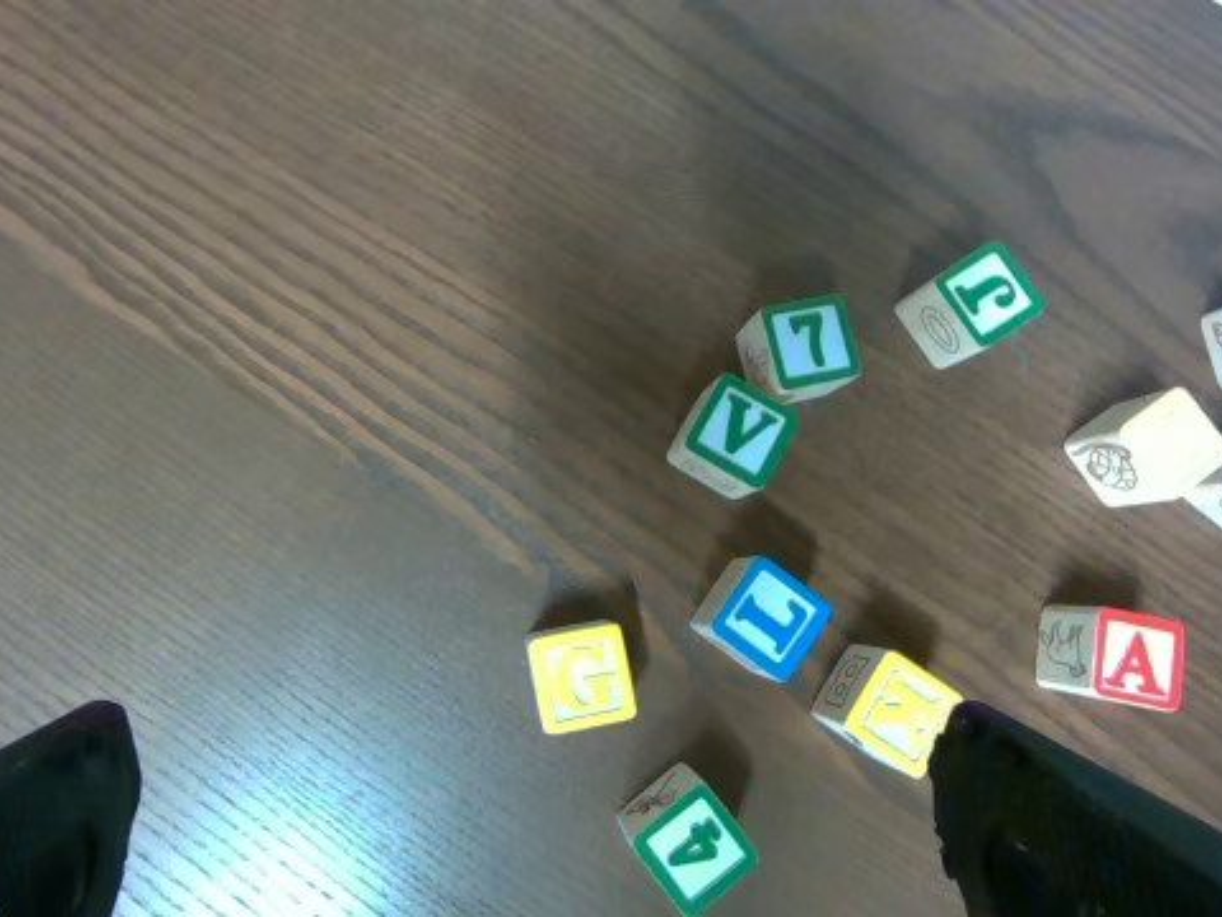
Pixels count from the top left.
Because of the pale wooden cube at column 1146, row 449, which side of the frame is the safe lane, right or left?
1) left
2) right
1
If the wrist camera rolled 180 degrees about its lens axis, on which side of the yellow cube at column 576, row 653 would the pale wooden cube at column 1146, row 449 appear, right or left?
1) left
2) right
1
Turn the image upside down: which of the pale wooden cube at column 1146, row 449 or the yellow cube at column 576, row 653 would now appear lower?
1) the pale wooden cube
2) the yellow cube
1
